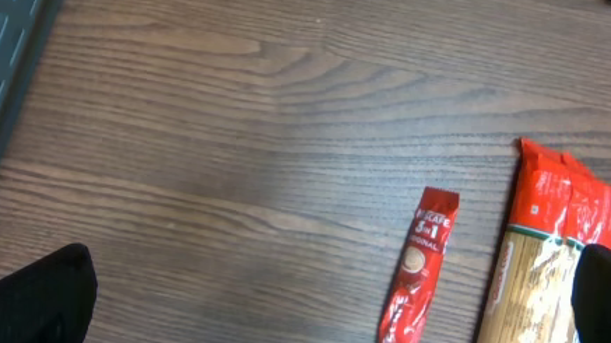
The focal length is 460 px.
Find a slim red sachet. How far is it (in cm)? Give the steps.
Pixel: (401, 326)
Edges: (397, 270), (436, 282)
Size in pixels = sqrt((436 - 397)^2 + (282 - 270)^2) = 41 px
True size ≈ 2.7 cm
Depth = focal length * true size / size in pixels = 460 * 2.7 / 41 = 30.3 cm
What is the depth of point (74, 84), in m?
0.34
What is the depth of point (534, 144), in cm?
34.1
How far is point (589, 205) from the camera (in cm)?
31.3
